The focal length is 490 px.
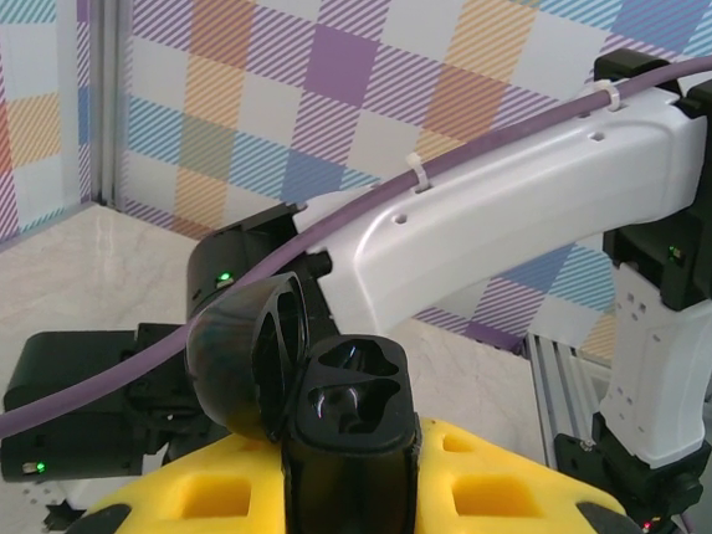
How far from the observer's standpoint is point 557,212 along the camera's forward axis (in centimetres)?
21.8

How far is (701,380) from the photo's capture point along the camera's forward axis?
0.35m

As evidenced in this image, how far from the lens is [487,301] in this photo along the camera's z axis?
0.77 metres

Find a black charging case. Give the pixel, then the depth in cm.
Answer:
[349, 463], 6.7 cm

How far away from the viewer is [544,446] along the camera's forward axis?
1.887ft

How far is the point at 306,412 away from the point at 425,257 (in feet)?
0.47

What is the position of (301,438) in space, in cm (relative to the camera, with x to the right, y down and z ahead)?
(-0.8, 2.5, 7.1)

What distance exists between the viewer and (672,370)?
1.077 feet

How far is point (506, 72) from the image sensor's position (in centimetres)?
62.7

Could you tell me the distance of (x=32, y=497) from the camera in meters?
0.28

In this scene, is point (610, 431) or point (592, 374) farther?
point (592, 374)

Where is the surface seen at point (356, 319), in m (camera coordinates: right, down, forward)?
(0.000, 0.023, 0.209)

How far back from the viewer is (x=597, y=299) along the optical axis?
73.7 centimetres

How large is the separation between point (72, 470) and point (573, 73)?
2.153ft

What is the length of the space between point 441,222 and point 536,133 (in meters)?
0.06

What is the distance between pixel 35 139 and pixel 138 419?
0.59 m

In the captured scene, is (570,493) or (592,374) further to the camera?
(592,374)

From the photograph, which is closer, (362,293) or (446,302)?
(362,293)
